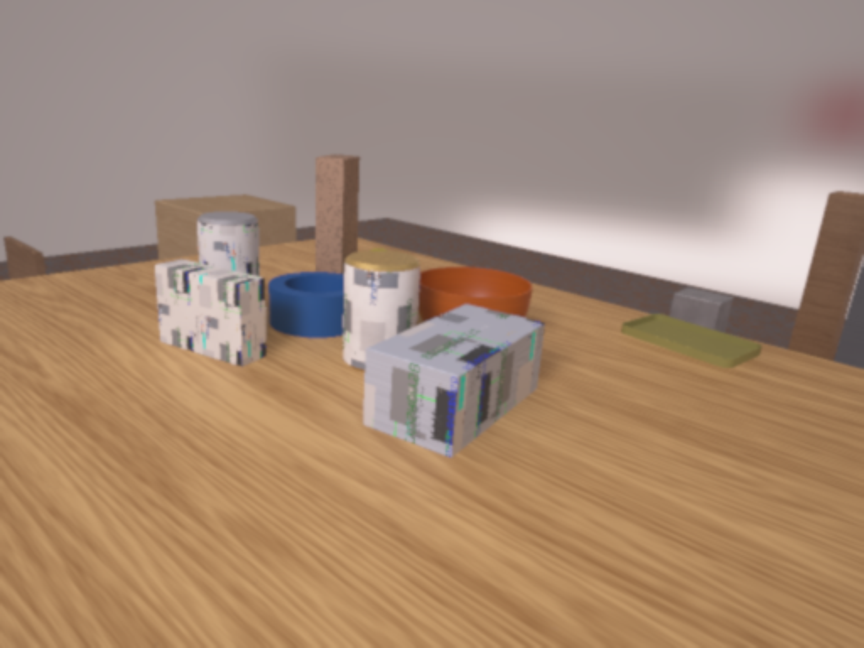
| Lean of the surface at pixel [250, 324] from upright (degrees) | 0° |
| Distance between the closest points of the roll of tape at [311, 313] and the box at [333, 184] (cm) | 8.9 cm |
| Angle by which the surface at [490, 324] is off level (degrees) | 0° |
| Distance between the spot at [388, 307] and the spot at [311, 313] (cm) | 13.5 cm |
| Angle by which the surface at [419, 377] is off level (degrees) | 90° |
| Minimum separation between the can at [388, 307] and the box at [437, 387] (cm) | 3.6 cm |
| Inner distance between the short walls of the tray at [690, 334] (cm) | 13.9 cm |
